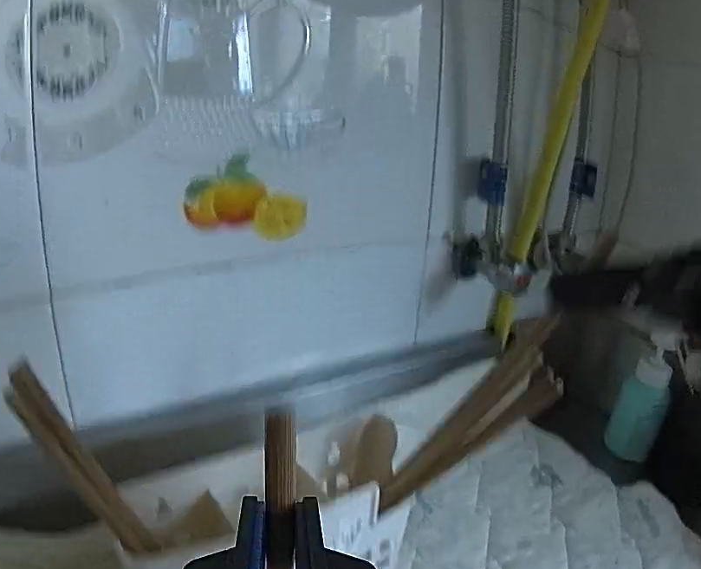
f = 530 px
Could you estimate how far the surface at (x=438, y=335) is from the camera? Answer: Roughly 0.557 meters
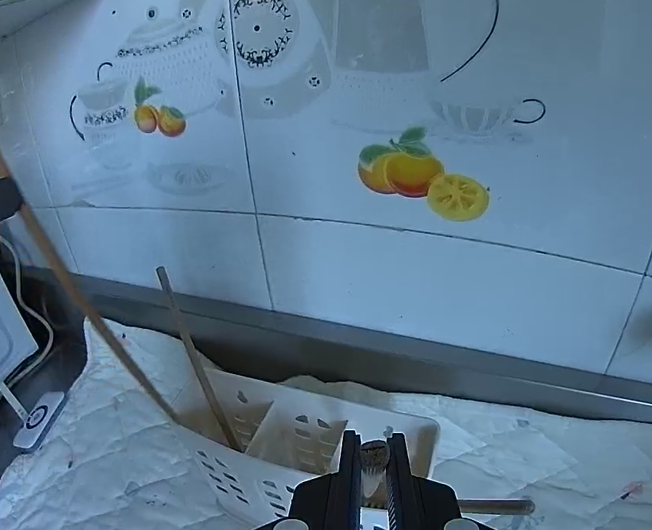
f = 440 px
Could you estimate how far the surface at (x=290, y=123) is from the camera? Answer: Roughly 0.337 meters
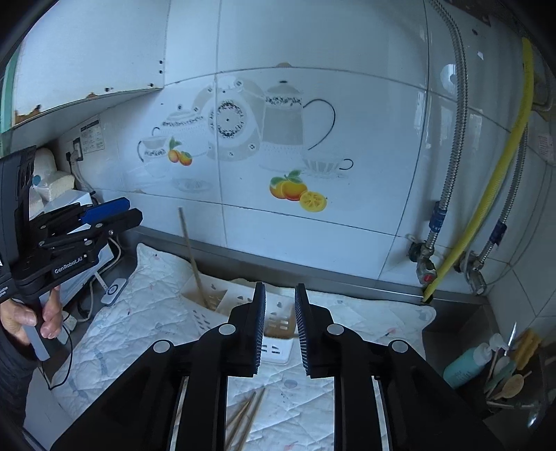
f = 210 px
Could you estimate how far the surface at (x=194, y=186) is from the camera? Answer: Roughly 0.407 meters
